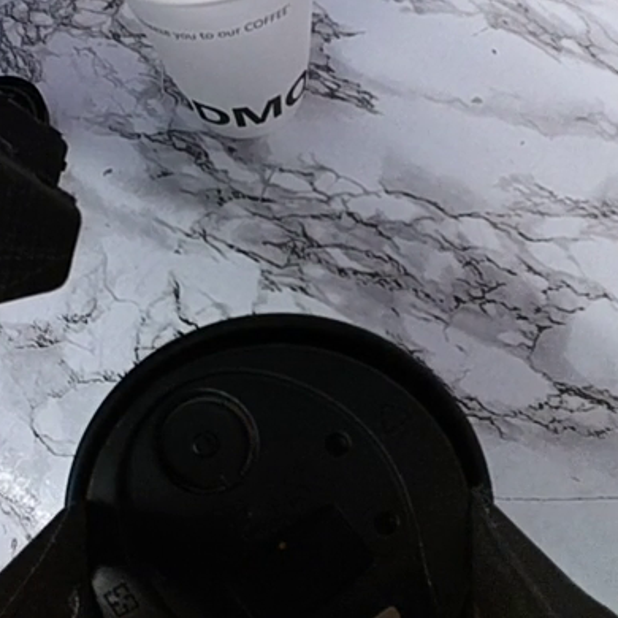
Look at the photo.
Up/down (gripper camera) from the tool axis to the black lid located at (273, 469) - Up
